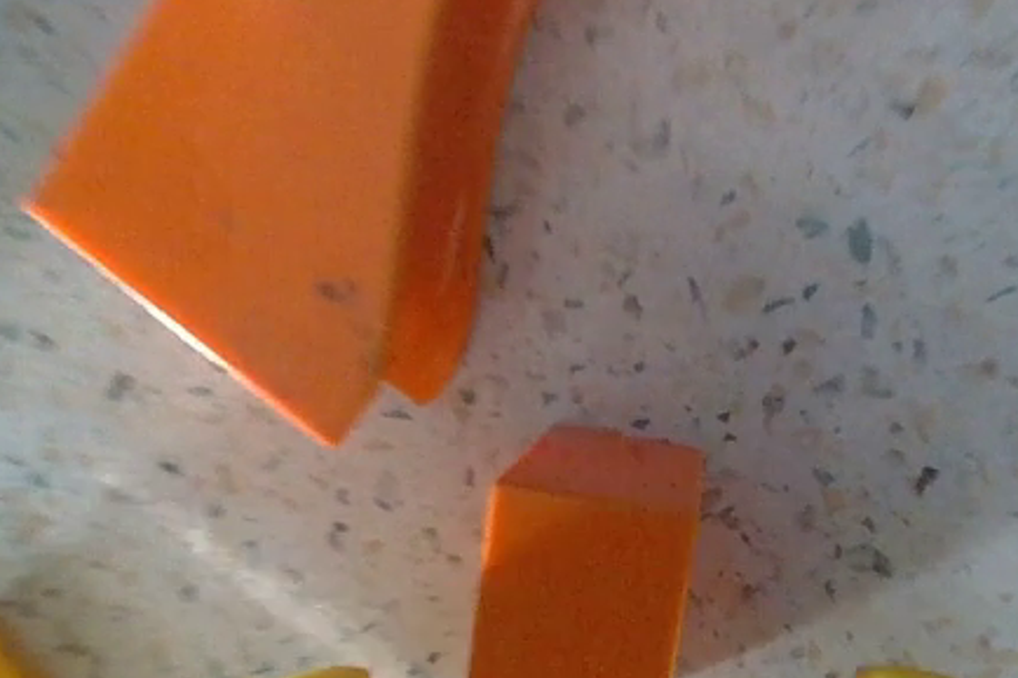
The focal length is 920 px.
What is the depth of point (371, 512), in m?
0.119
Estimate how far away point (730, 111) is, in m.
0.108
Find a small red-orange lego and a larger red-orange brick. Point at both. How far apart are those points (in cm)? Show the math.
Small red-orange lego: at (575, 625), depth ~ 8.4 cm
Larger red-orange brick: at (292, 127), depth ~ 8.2 cm
Gap in the image plane ~ 5.2 cm
Depth gap = 8.4 - 8.2 = 0.2 cm
Total distance = sqrt(gap in the image plane**2 + depth gap**2) = sqrt(5.2**2 + 0.2**2) = 5.2 cm
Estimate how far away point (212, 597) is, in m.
0.123
